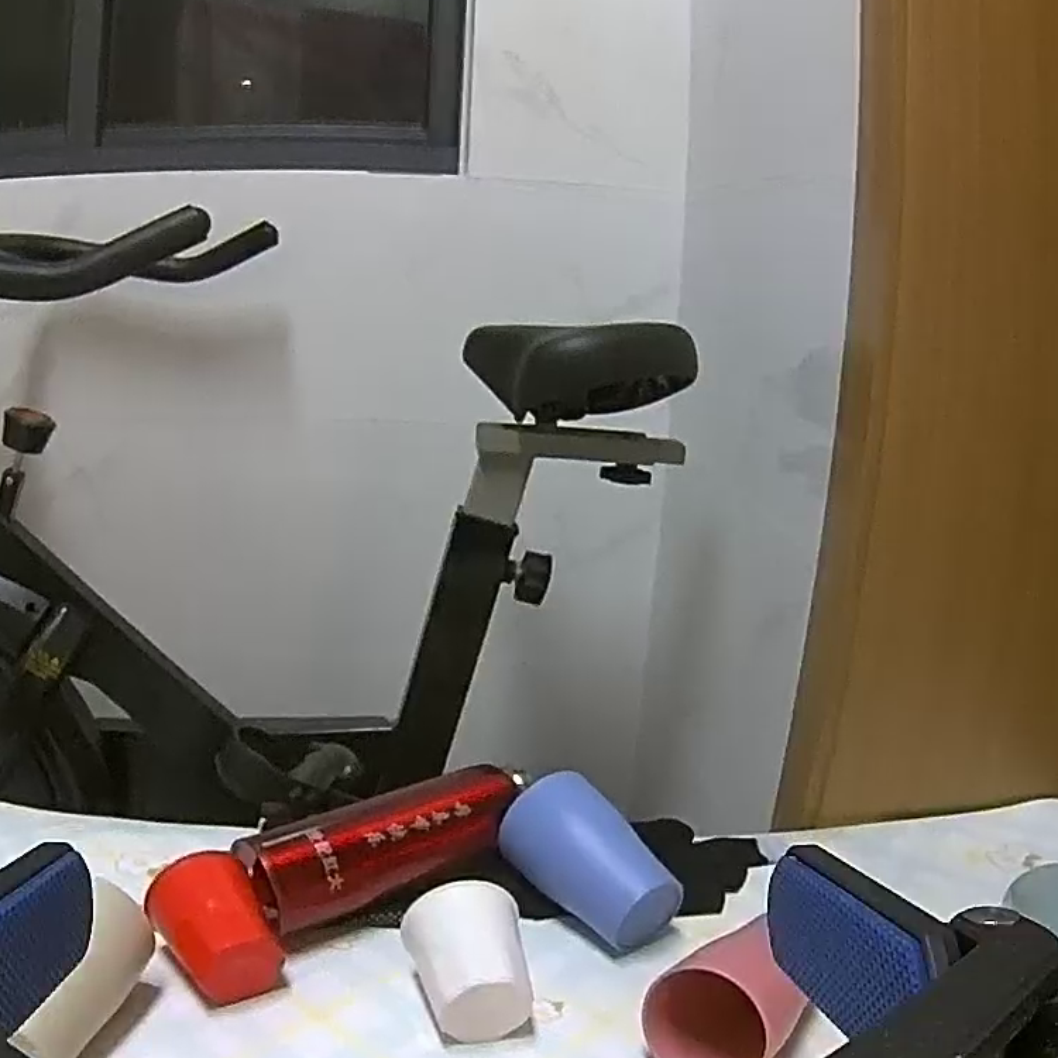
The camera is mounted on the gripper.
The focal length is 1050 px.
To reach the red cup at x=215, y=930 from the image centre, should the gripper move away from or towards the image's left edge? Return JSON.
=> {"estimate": "towards"}
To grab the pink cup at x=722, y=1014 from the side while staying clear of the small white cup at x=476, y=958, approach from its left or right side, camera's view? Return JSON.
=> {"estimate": "right"}
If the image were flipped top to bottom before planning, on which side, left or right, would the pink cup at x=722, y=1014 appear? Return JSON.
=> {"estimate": "right"}
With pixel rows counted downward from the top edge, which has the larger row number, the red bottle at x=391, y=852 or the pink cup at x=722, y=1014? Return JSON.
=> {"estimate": "the pink cup"}
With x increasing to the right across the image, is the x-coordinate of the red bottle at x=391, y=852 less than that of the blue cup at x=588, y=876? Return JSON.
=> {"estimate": "yes"}
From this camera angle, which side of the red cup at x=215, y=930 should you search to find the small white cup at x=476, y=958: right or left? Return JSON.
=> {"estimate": "right"}
